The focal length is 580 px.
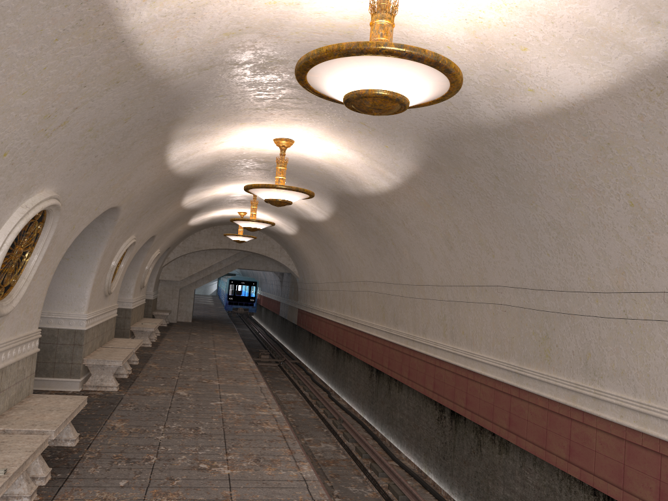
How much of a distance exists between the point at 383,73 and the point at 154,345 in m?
13.9

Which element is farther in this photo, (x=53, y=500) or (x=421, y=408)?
(x=421, y=408)

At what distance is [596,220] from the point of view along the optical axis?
5084mm

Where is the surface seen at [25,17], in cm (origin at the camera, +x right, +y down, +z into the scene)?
(-153, -115, 287)

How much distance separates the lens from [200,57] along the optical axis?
15.3 ft

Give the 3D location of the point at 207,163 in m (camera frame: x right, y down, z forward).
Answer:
(-2.02, -1.38, 9.19)

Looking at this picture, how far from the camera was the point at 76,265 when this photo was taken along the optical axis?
920 centimetres

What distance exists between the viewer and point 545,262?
242 inches

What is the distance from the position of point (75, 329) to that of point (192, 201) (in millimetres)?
4428

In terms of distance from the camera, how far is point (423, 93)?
3.40 metres

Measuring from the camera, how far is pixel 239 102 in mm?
6241

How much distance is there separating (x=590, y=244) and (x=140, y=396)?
278 inches

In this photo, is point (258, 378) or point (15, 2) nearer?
point (15, 2)

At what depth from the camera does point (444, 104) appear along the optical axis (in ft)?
18.0

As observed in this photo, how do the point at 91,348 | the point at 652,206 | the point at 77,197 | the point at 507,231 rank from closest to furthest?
the point at 652,206 → the point at 77,197 → the point at 507,231 → the point at 91,348

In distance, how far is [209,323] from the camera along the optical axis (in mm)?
24411

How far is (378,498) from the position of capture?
874 cm

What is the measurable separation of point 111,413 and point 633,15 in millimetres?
7568

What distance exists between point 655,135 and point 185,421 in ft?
21.5

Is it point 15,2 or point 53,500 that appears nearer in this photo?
point 15,2

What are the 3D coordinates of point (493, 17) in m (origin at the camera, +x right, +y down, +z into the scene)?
(1.08, -1.58, 3.93)

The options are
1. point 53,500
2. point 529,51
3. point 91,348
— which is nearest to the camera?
point 529,51

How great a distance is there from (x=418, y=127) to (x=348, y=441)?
7.18 m
